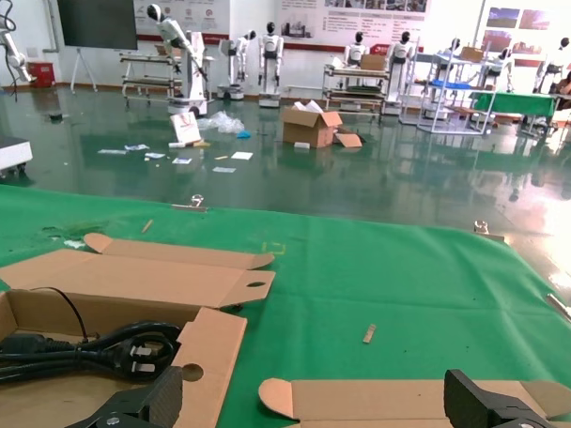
the holed box located at (207, 343) z distance from camera: 34 cm
extra camera distance point (256, 227) compared to the plain lid located at (410, 402): 35 cm
distance from camera to point (22, 112): 465 cm
